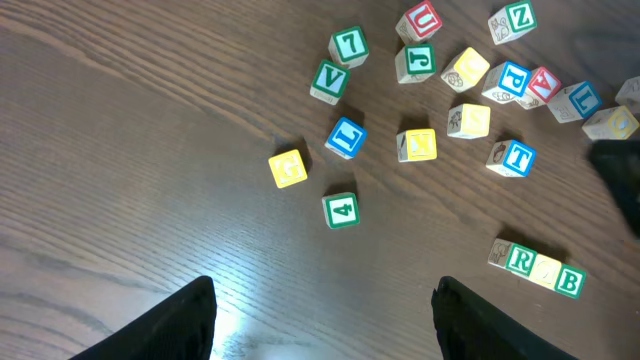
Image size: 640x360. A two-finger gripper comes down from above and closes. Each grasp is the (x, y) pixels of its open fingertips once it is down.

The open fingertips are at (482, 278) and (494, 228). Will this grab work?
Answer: No

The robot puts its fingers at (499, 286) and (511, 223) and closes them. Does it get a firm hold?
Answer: Yes

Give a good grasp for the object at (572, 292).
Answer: [[521, 287], [537, 244]]

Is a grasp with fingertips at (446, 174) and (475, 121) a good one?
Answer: No

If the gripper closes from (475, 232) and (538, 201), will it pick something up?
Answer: No

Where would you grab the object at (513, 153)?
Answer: [[486, 184], [516, 132]]

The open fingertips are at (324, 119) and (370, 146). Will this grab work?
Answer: Yes

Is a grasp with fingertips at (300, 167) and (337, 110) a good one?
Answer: No

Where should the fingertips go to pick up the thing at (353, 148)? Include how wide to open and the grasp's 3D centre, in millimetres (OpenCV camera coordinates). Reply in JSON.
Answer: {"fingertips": [[321, 127], [364, 153]], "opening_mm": 53, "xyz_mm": [22, -42, 339]}

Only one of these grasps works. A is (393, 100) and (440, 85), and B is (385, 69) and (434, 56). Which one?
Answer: B

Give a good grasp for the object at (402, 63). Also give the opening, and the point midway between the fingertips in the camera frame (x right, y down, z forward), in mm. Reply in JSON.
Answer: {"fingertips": [[383, 74], [439, 60]], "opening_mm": 65, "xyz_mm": [95, -121, 346]}

